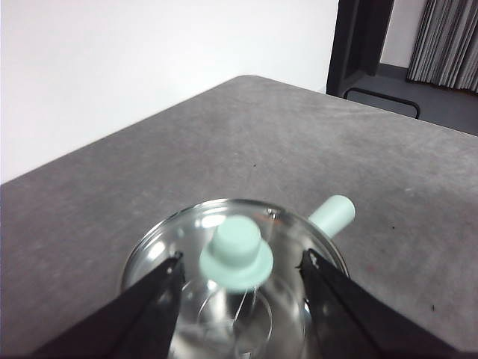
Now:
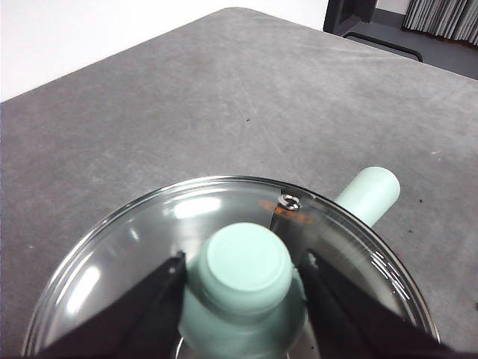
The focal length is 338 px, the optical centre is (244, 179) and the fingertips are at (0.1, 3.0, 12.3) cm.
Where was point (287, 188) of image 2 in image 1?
[270, 206]
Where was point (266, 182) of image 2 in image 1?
[257, 203]
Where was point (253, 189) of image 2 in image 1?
[248, 207]
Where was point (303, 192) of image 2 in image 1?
[279, 208]
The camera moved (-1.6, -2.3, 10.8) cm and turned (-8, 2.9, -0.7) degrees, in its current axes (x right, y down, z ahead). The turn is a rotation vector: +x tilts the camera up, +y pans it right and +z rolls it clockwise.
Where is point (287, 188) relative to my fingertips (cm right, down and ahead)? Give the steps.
Match in image 1: (270, 206)
Lens distortion: small
Without the rotation = (270, 206) rotated by (8, -2.9, 0.7) degrees = (253, 159)
Disparity in x = 253 − 287 = -34 px
Pixels from centre = 253 − 244 = 9 px
Depth = (focal length × move right − pixels from centre × move ahead) / disparity = (338 × (-1.6) − 9 × 10.8) / (-34) = (-540.8 − 97.2) / (-34) = -638 / (-34) = 18.8 cm
Right of the camera = (x − centre x) × depth / focal length = (287 − 244) × 18.8 / 338 = 2.4 cm
Down from the camera = (y − centre y) × depth / focal length = (188 − 179) × 18.8 / 338 = 0.5 cm
Offset = (right, down, depth) − fingertips = (2.4, 0.5, 18.8) − (0.1, 3.0, 12.3) = (2.3, -2.5, 6.5) cm
Is that point where the fingertips would close? no
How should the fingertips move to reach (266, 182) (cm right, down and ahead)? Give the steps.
Match in image 1: (257, 203)
Lens distortion: small
Without the rotation = (257, 203) rotated by (8, -2.9, 0.7) degrees = (240, 156)
Disparity in x = 240 − 266 = -26 px
Pixels from centre = 240 − 244 = -4 px
Depth = (focal length × move right − pixels from centre × move ahead) / disparity = (338 × (-1.6) − (-4) × 10.8) / (-26) = (-540.8 − (-43.2)) / (-26) = -497.6 / (-26) = 19.1 cm
Right of the camera = (x − centre x) × depth / focal length = (266 − 244) × 19.1 / 338 = 1.2 cm
Down from the camera = (y − centre y) × depth / focal length = (182 − 179) × 19.1 / 338 = 0.2 cm
Offset = (right, down, depth) − fingertips = (1.2, 0.2, 19.1) − (0.1, 3.0, 12.3) = (1.1, -2.8, 6.8) cm
Is that point where the fingertips would close? no
